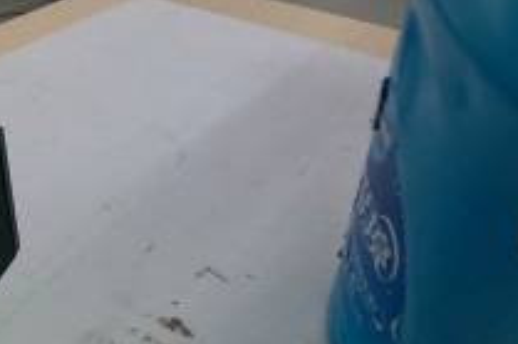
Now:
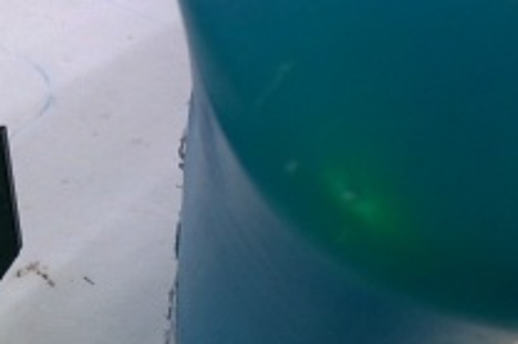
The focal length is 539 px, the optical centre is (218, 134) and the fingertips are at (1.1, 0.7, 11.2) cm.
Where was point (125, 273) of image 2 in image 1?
[276, 270]
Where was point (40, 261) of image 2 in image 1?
[211, 265]
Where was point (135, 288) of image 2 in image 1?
[287, 279]
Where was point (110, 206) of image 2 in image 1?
[251, 227]
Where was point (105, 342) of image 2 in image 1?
[275, 315]
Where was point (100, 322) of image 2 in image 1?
[267, 303]
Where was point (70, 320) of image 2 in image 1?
[246, 303]
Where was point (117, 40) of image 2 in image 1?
[220, 109]
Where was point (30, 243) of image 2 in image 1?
[200, 254]
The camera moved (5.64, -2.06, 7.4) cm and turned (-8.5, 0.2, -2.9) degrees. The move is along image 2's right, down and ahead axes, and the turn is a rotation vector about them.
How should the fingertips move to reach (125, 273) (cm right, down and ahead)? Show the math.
In image 1: (276, 270)
Lens distortion: small
Without the rotation = (276, 270) rotated by (8.5, -0.2, 2.9) degrees = (268, 190)
Shift in x = 268 - 125 = 143 px
Pixels from centre = 268 - 218 = 50 px
Depth = (focal length * move right - pixels from centre * move ahead) / shift = (539 * 5.64 - 50 * 7.4) / 143 = (3039.96 - 370) / 143 = 2669.96 / 143 = 18.7 cm
Right of the camera = (x - centre x) * depth / focal length = (125 - 218) * 18.7 / 539 = -3.2 cm
Down from the camera = (y - centre y) * depth / focal length = (273 - 134) * 18.7 / 539 = 4.8 cm
From the fingertips = (right, down, depth) - fingertips = (-3.2, 4.8, 18.7) - (1.1, 0.7, 11.2) = (-4.3, 4.1, 7.5) cm
Would closing now pinch that exact spot? no
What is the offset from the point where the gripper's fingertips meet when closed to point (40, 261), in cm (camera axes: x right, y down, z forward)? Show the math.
In image 1: (211, 265)
Lens distortion: small
Without the rotation = (211, 265) rotated by (8.5, -0.2, 2.9) degrees = (205, 182)
Shift in x = 205 - 40 = 165 px
Pixels from centre = 205 - 218 = -13 px
Depth = (focal length * move right - pixels from centre * move ahead) / shift = (539 * 5.64 - (-13) * 7.4) / 165 = (3039.96 - (-96.2)) / 165 = 3136.16 / 165 = 19.0 cm
Right of the camera = (x - centre x) * depth / focal length = (40 - 218) * 19.0 / 539 = -6.3 cm
Down from the camera = (y - centre y) * depth / focal length = (261 - 134) * 19.0 / 539 = 4.5 cm
From the fingertips = (right, down, depth) - fingertips = (-6.3, 4.5, 19.0) - (1.1, 0.7, 11.2) = (-7.4, 3.8, 7.8) cm
Would closing now pinch that exact spot? no
